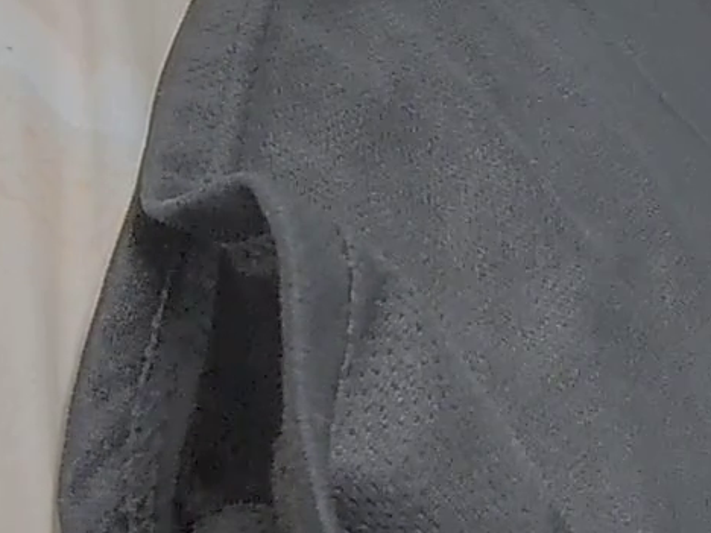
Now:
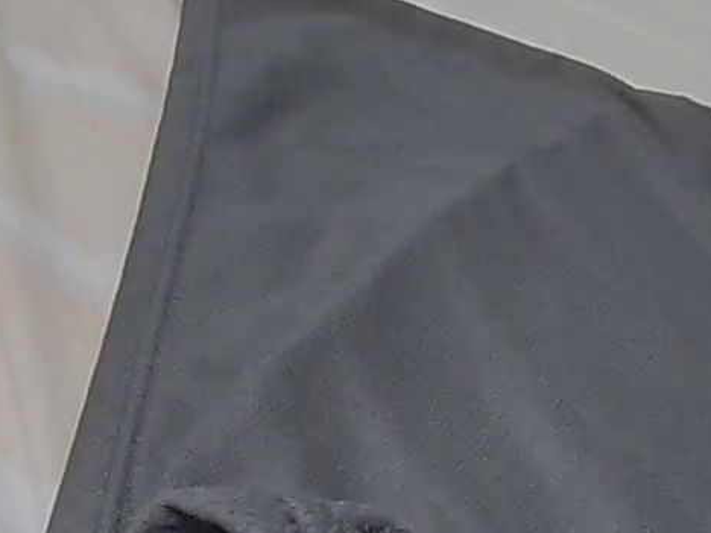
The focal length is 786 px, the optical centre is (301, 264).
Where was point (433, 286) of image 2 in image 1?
[540, 32]
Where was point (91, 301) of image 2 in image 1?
out of view
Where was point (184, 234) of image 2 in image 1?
out of view
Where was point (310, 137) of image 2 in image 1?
out of view
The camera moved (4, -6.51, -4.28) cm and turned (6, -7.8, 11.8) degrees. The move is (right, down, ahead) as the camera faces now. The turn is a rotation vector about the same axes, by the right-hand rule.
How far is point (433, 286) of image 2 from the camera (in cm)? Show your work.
Same point in image 1: (540, 32)
Lens distortion: too large to triangulate
Depth ≈ 24.8 cm
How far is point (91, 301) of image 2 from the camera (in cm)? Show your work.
Same point in image 1: out of view, so can't triangulate
Depth ≈ 21.3 cm
